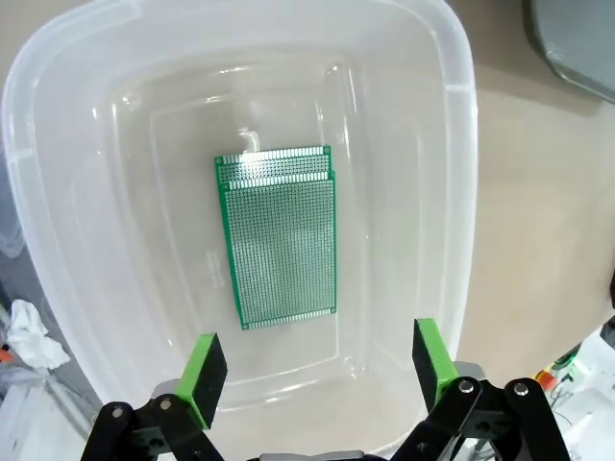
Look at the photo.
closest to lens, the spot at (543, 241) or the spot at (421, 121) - the spot at (421, 121)
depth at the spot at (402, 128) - 8.0 in
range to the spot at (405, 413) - 10.6 in
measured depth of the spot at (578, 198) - 13.6 in
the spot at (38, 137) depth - 4.6 in
